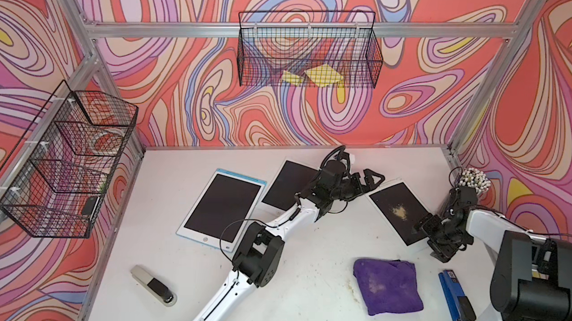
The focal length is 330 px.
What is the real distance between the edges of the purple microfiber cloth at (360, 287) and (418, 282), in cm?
15.1
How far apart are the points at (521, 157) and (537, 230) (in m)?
0.20
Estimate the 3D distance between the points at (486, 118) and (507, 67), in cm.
16.7
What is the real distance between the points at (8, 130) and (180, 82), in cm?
50.0
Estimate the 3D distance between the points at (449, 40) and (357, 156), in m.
0.46
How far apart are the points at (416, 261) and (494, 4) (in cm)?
73.5
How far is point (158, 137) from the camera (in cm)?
122.6
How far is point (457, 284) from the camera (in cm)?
86.2
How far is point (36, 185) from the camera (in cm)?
70.6
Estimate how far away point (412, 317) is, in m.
0.85
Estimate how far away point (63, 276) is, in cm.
84.1
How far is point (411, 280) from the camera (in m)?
0.87
